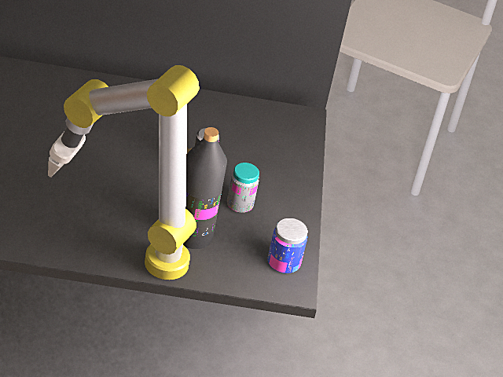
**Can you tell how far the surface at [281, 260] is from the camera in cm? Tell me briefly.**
Maybe 322 centimeters.

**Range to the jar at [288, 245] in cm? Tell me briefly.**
Around 318 centimeters.

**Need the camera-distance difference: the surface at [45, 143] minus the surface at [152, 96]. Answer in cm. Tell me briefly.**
That's about 56 centimeters.

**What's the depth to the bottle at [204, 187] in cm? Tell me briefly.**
Maybe 313 centimeters.

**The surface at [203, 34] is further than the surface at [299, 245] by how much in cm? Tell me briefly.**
Around 52 centimeters deeper.

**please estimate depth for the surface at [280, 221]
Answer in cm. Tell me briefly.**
Roughly 321 centimeters from the viewpoint.

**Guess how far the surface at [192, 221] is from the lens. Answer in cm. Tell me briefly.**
Roughly 314 centimeters from the viewpoint.

